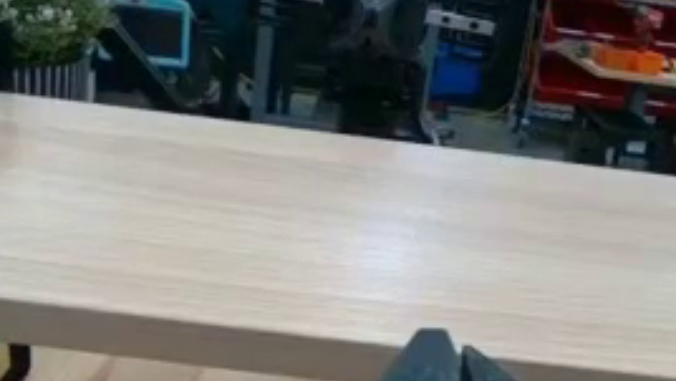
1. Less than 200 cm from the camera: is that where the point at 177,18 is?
nope
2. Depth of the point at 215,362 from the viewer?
approx. 18.6 cm
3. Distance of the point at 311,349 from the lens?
approx. 18.5 cm
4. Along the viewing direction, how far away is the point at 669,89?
approx. 294.2 cm
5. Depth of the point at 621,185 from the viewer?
approx. 31.6 cm
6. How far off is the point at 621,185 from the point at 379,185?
approx. 10.1 cm
